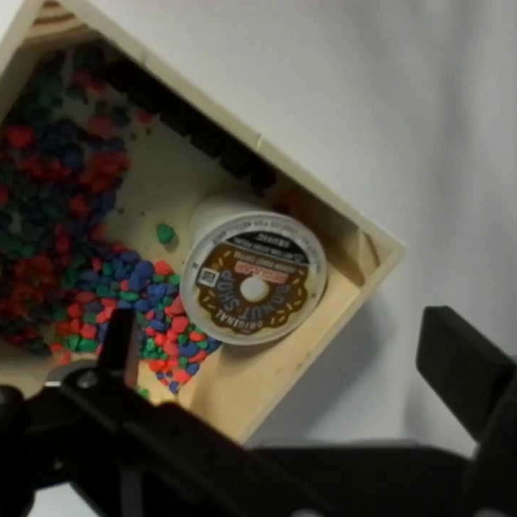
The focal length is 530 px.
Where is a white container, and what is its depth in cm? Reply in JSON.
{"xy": [255, 264], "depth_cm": 17.5}
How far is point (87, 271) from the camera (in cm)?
21.8
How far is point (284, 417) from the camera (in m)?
0.264
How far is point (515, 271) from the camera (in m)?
0.247
